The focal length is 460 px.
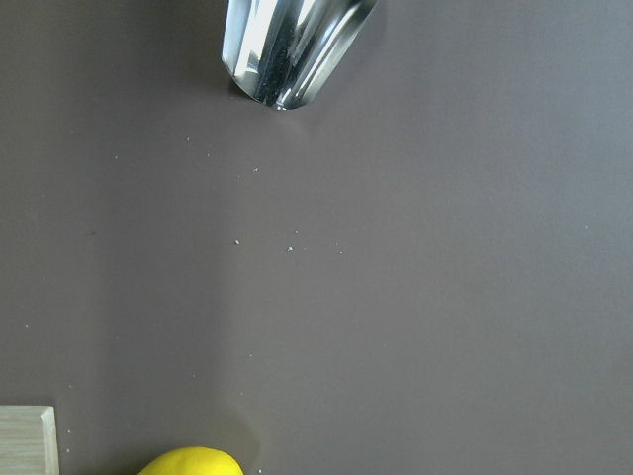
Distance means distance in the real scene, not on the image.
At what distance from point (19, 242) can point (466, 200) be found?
0.338m

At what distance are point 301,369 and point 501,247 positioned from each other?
0.181 metres

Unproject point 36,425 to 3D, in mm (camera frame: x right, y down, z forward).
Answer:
(-212, 143, 343)

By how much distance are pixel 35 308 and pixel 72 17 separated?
0.217m

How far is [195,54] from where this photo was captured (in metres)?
0.331

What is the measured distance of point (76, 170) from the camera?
0.338 m

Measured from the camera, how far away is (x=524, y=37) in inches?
13.06

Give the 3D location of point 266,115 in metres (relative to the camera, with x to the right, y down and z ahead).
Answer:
(-0.038, -0.089, 0.336)

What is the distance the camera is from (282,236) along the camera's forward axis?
345mm

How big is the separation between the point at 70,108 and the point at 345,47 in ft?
0.668

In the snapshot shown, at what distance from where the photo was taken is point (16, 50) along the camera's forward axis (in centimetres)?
32.9

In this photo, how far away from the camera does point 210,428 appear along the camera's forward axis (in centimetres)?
36.1

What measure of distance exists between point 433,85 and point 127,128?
8.93 inches

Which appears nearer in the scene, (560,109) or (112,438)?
(560,109)

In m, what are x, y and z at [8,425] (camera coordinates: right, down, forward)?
(-0.234, 0.143, 0.343)

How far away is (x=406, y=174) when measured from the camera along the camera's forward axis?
0.341 m

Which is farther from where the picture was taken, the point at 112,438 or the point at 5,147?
the point at 112,438

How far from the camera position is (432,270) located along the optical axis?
1.146 feet

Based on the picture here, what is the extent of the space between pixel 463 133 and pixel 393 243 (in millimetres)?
97

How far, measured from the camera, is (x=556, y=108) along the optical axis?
337 millimetres

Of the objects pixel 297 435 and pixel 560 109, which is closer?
pixel 560 109
